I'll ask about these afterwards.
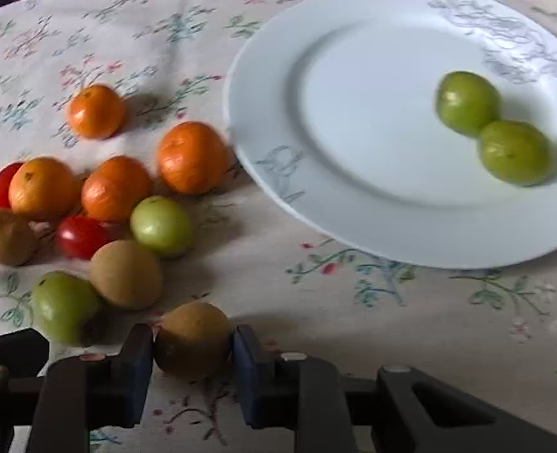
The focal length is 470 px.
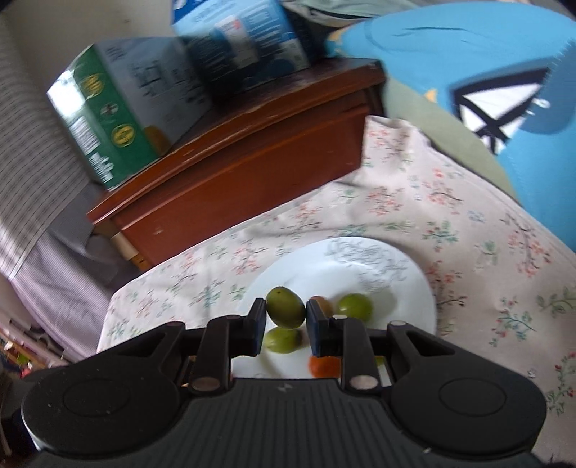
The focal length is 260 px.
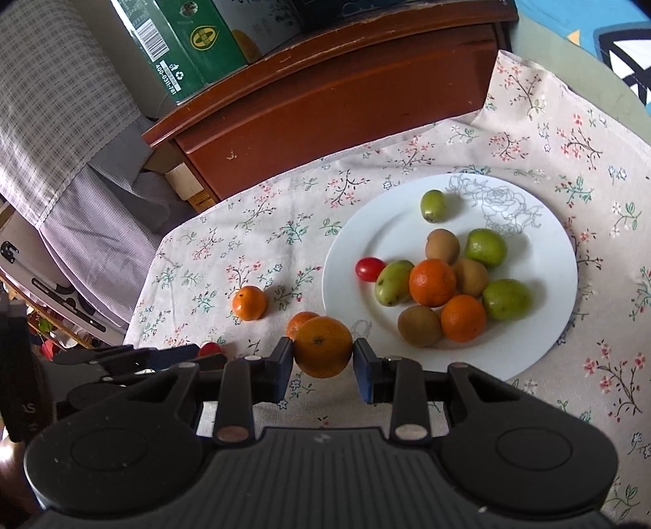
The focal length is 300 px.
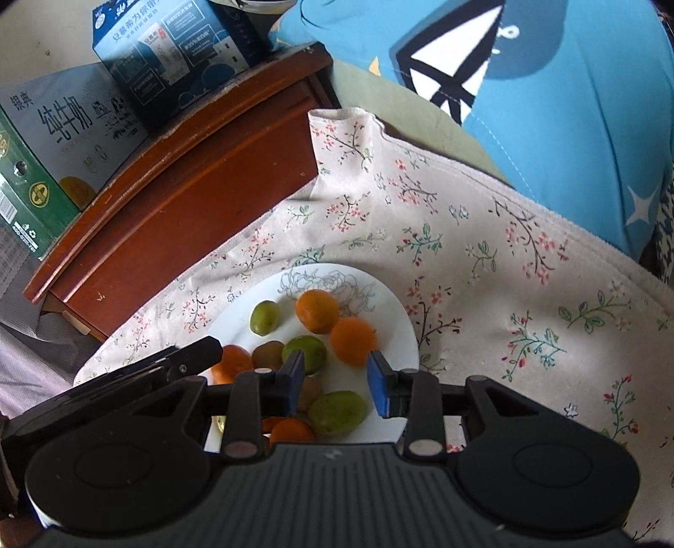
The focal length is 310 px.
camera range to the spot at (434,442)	59 millimeters
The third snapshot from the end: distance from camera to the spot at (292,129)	330 millimeters
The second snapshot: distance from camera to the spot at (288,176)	376 millimeters
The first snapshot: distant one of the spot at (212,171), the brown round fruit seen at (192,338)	the spot at (212,171)
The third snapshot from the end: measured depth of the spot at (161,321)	356 millimeters
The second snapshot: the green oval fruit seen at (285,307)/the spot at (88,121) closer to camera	the green oval fruit seen at (285,307)
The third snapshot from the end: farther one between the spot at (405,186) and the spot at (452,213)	the spot at (405,186)
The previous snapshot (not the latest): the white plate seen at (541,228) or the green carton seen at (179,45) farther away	the green carton
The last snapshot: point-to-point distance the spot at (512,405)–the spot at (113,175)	477 millimeters
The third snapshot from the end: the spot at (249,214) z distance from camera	410 millimeters
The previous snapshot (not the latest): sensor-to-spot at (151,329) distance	338 millimeters
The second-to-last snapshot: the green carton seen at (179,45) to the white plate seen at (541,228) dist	404 millimeters
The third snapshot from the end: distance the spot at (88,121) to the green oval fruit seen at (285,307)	357 millimeters
